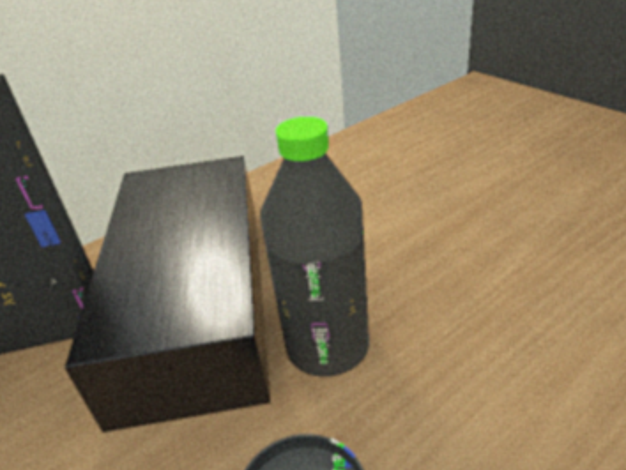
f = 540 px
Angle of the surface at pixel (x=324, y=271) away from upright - 0 deg
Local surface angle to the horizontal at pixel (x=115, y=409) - 90 deg
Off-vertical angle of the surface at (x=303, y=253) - 0 deg
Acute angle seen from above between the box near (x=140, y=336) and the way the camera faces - 3 deg
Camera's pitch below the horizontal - 37 deg
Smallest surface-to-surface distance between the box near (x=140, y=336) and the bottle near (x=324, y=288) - 14 millimetres
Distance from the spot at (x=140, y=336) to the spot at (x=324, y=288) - 121 millimetres
